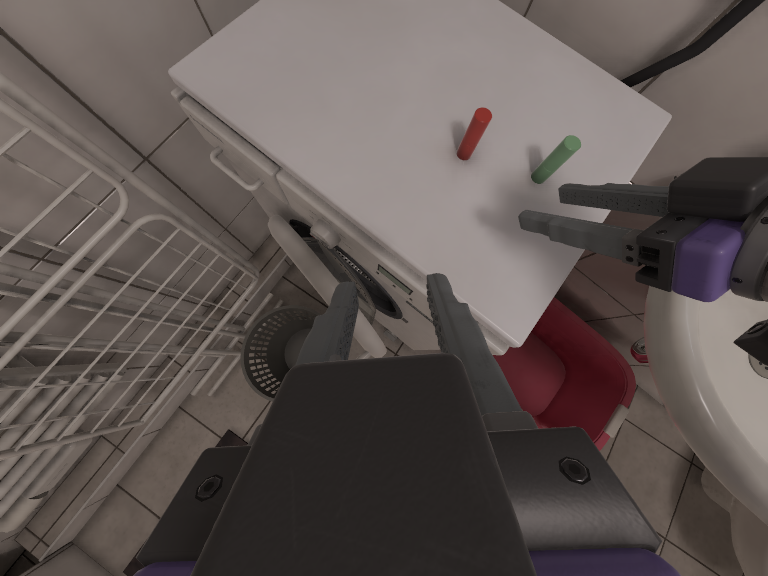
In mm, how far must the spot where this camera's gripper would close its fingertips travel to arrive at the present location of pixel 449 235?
224

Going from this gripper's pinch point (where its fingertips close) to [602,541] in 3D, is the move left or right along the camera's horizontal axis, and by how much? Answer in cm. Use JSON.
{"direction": "right", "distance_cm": 2.7}

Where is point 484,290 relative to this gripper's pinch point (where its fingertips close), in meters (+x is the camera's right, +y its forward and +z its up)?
(0.120, 0.185, -0.002)

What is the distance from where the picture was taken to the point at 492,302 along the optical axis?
1.153 ft

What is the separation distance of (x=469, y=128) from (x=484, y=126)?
0.019m

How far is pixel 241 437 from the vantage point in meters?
1.046

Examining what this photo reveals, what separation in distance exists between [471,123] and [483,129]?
16 mm

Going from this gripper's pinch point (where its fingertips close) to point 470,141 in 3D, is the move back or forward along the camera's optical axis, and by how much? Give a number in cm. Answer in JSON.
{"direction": "forward", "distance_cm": 18.9}

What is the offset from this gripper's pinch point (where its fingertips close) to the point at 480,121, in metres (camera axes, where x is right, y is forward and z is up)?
(0.106, 0.158, 0.192)

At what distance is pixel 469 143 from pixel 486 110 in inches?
1.57

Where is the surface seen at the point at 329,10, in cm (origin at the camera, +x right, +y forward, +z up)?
(-8.3, 43.4, 42.2)

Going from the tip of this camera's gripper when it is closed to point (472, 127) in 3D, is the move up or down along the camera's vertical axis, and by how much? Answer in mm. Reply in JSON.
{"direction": "up", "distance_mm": 192}

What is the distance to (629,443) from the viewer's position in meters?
1.133

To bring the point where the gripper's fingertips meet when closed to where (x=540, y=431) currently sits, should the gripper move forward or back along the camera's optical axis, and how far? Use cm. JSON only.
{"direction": "back", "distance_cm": 11.1}

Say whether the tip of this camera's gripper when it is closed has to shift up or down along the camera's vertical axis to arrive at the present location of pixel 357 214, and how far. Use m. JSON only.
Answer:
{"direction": "up", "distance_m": 0.095}

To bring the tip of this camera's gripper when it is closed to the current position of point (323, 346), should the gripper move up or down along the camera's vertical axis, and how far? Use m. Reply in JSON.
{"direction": "down", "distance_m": 0.021}

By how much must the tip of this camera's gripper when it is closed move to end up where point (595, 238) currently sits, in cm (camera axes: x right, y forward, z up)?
(15.2, 4.3, 3.8)

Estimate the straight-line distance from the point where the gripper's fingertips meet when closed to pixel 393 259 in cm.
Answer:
21.4

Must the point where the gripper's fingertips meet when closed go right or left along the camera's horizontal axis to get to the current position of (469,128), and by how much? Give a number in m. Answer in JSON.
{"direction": "right", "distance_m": 0.099}

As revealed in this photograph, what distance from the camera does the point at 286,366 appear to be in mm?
1094
